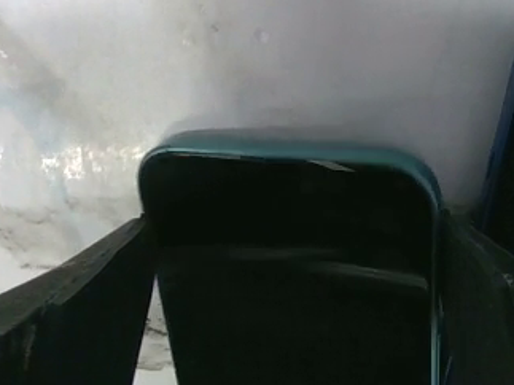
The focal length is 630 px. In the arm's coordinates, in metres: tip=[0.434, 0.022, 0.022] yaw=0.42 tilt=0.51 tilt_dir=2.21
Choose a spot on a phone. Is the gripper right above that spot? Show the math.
Phone: at (296, 285)
Where the gripper would land: (295, 232)
Offset right in the picture ≈ 0.000 m
Offset up in the picture ≈ -0.012 m
Picture right, in the arm's axes = (cos(yaw), sin(yaw)) = (cos(0.42), sin(0.42)) = (0.913, 0.408)
Picture up, in the arm's axes = (-sin(yaw), cos(yaw)) = (-0.408, 0.913)
Move = offset right × picture right + offset up × picture up = 0.000 × (0.913, 0.408) + (-0.012) × (-0.408, 0.913) = (0.005, -0.011) m
Target = tip + move = (0.434, 0.022) + (0.005, -0.011) = (0.439, 0.011) m
Length of the move = √(0.005² + (-0.011)²) = 0.012 m
Lined up (within 0.02 m)? 0.012 < 0.02, so yes
